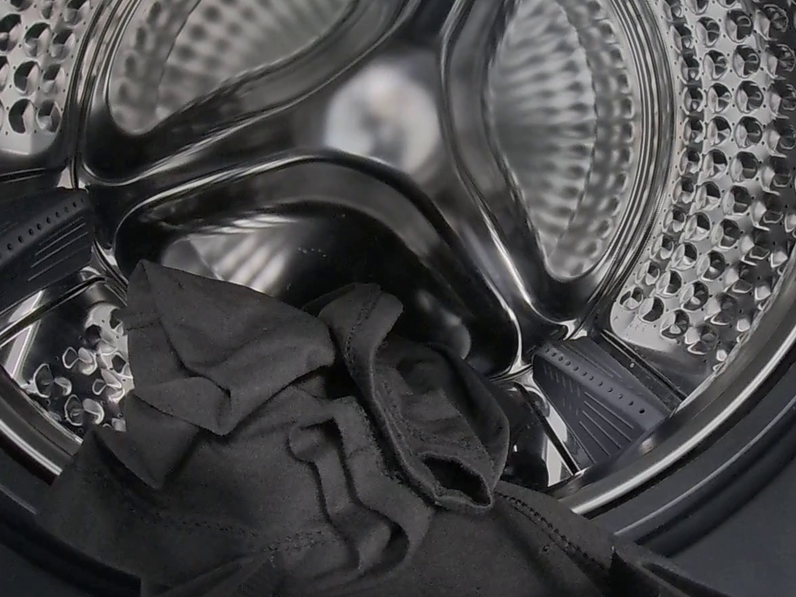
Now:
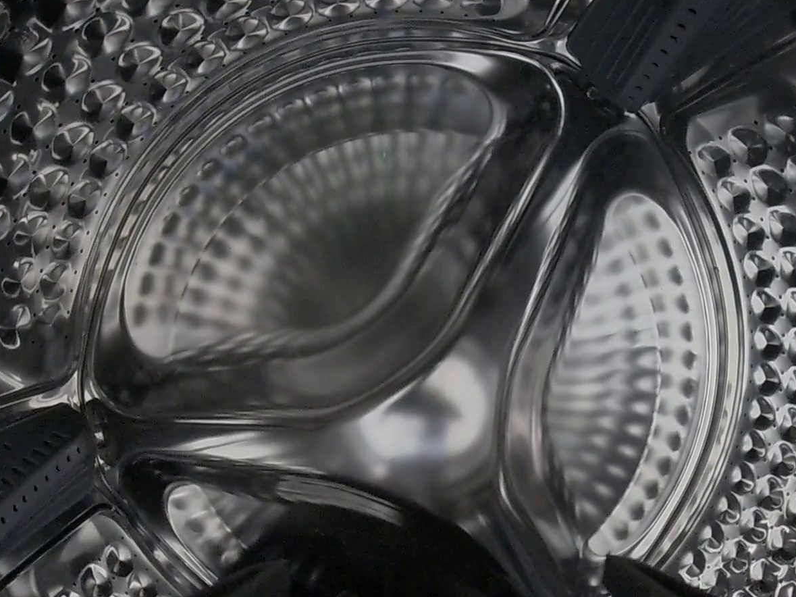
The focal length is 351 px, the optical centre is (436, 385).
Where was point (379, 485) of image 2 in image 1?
[345, 169]
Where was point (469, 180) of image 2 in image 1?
out of view
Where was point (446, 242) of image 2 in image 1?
out of view
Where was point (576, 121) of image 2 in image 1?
out of view
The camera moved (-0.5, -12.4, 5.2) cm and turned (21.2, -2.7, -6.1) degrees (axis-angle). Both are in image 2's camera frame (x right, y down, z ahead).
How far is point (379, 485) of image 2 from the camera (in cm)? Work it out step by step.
In image 1: (345, 169)
Lens distortion: too large to triangulate
Estimated depth ≈ 20.0 cm
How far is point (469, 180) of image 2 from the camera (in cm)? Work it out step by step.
In image 1: out of view, so can't triangulate
Estimated depth ≈ 19.2 cm
